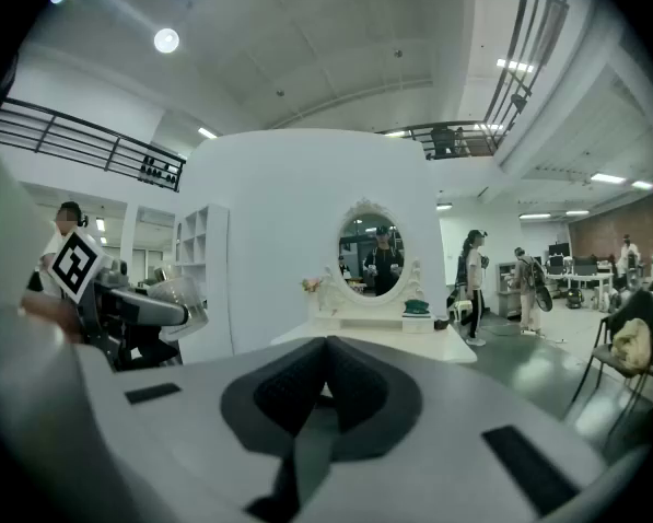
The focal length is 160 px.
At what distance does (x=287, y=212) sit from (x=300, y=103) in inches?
206.84

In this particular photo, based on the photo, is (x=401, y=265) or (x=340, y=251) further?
(x=340, y=251)

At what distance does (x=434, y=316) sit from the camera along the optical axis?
2.664ft

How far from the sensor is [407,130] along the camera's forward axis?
2.75m

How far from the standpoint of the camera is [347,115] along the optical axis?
13.384ft

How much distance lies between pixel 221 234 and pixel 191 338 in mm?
1133

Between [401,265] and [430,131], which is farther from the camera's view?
[430,131]

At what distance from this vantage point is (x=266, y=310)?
4.737 feet

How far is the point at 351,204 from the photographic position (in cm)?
115.2

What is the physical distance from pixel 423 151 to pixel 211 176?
2693 mm

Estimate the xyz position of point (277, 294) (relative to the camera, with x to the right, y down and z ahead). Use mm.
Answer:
(-429, 294, 1398)

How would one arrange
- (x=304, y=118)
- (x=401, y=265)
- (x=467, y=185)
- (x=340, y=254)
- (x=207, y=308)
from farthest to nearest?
(x=304, y=118), (x=467, y=185), (x=207, y=308), (x=340, y=254), (x=401, y=265)

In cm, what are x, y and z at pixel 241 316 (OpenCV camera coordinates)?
(-88.8, 58.4, 157.2)

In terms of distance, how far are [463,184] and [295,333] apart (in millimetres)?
3780

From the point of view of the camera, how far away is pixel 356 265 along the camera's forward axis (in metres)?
1.17

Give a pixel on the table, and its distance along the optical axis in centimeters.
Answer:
(374,336), 87.5 centimeters

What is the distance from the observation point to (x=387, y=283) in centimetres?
107.4

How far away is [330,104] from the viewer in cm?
394.3
